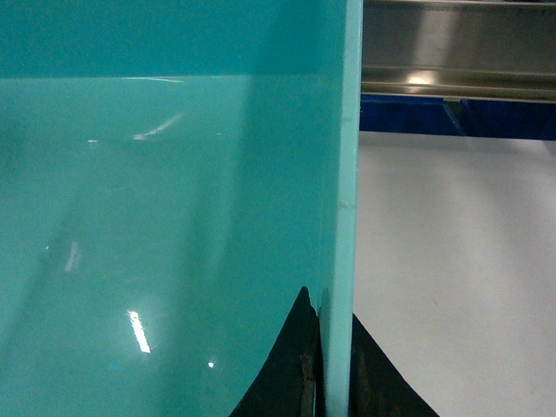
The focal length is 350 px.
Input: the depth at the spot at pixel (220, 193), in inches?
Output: about 7.2 in
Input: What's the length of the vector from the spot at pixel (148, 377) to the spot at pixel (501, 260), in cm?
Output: about 36.2 cm
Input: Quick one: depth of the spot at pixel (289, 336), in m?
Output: about 0.076 m
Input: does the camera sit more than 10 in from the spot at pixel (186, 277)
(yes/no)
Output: no
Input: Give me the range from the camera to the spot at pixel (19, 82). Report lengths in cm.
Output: about 21.1 cm
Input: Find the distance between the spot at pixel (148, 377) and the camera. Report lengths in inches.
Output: about 6.3 in
